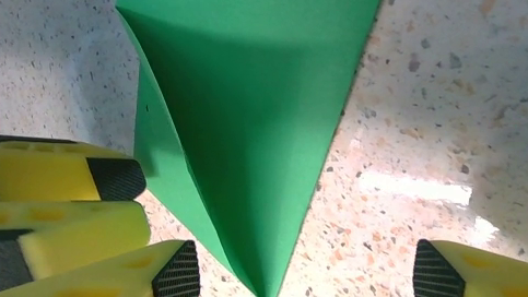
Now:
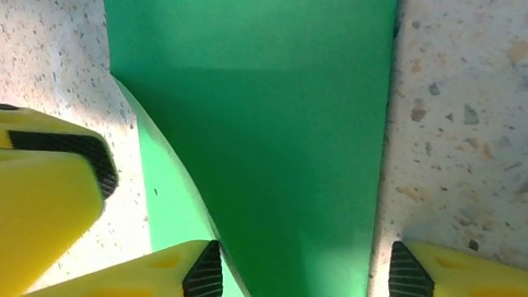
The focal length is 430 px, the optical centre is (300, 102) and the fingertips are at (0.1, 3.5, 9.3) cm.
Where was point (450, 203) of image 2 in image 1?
[444, 136]
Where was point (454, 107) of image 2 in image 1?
[442, 56]
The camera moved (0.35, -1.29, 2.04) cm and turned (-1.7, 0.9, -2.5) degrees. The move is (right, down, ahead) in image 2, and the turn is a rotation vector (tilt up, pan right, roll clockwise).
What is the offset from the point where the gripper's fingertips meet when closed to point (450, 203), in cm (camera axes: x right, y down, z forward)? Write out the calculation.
Same point in image 1: (444, 136)
Lens distortion: small
Without the rotation = (444, 136) rotated by (1.7, -0.9, 2.5) degrees = (435, 129)
Shift in y = 129 - 203 = -74 px
Pixels from centre = 129 - 102 = 27 px
Depth = (focal length * move down - pixels from centre * move ahead) / shift = (430 * (-1.29) - 27 * 2.04) / (-74) = (-554.7 - 55.08) / (-74) = -609.78 / (-74) = 8.2 cm
Right of the camera = (x - centre x) * depth / focal length = (450 - 300) * 8.2 / 430 = 2.9 cm
Down from the camera = (y - centre y) * depth / focal length = (203 - 102) * 8.2 / 430 = 1.9 cm
Offset = (right, down, depth) - fingertips = (2.9, 1.9, 8.2) - (0.1, 3.5, 9.3) = (2.8, -1.6, -1.1) cm
Between the fingers? maybe
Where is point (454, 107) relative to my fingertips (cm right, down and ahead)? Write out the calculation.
Same point in image 1: (442, 56)
Lens distortion: small
Without the rotation = (442, 56) rotated by (1.7, -0.9, 2.5) degrees = (437, 49)
Shift in y = 49 - 107 = -58 px
Pixels from centre = 49 - 102 = -53 px
Depth = (focal length * move down - pixels from centre * move ahead) / shift = (430 * (-1.29) - (-53) * 2.04) / (-58) = (-554.7 - (-108.12)) / (-58) = -446.58 / (-58) = 7.7 cm
Right of the camera = (x - centre x) * depth / focal length = (454 - 300) * 7.7 / 430 = 2.8 cm
Down from the camera = (y - centre y) * depth / focal length = (107 - 102) * 7.7 / 430 = 0.1 cm
Offset = (right, down, depth) - fingertips = (2.8, 0.1, 7.7) - (0.1, 3.5, 9.3) = (2.7, -3.4, -1.6) cm
Between the fingers? no
